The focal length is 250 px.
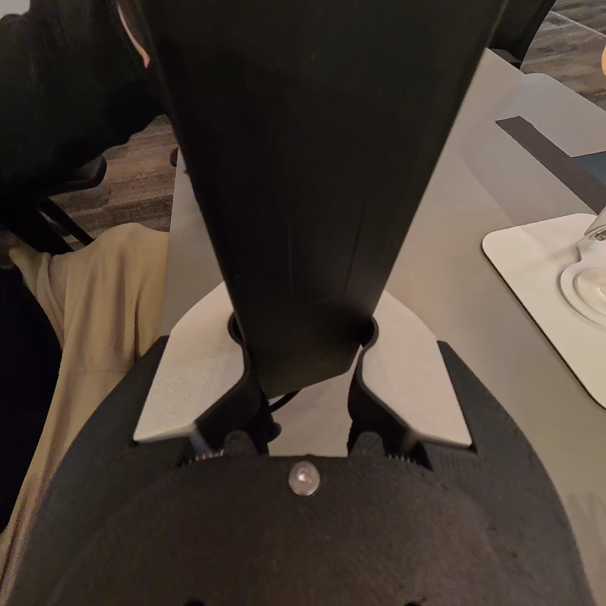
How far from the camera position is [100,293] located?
12.86 inches

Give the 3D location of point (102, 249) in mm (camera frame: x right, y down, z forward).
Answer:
(-283, -76, 359)

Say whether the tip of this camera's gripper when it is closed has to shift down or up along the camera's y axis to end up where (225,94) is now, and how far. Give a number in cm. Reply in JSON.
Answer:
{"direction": "up", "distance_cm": 1.9}

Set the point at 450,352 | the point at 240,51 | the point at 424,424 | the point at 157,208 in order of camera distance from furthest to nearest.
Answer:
the point at 157,208 → the point at 450,352 → the point at 424,424 → the point at 240,51

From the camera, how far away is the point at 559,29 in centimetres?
220.4

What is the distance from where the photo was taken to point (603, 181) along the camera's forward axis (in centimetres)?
36.3

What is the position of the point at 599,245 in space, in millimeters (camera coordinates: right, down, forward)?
(353, -69, 303)

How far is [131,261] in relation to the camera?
36.0 cm

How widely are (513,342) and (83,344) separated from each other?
0.472 metres

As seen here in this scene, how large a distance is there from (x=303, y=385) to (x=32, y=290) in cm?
40.5

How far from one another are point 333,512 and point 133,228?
46.1cm

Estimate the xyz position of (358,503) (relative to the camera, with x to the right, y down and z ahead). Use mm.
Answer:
(10, 36, 46)

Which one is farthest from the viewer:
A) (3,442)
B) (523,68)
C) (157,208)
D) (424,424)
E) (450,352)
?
(523,68)

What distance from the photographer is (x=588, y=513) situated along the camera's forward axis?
194mm

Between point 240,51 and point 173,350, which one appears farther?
point 173,350

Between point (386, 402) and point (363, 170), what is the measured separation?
2.21 inches

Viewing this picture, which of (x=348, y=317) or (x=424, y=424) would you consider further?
(x=348, y=317)

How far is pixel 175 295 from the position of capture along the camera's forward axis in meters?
0.322

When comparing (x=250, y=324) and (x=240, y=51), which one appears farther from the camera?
(x=250, y=324)

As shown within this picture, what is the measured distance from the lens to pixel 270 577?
38 mm

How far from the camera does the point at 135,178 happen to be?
1606 mm

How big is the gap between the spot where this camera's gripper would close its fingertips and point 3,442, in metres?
0.305

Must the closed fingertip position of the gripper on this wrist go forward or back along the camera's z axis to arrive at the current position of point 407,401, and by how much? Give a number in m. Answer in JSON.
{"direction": "back", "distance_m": 0.075}

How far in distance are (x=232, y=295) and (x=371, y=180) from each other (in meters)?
0.042

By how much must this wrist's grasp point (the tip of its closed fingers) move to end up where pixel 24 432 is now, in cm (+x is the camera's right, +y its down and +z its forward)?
(-26.2, 13.1, 9.5)

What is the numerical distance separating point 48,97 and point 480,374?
1.650 ft

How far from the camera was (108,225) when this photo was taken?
141.4cm
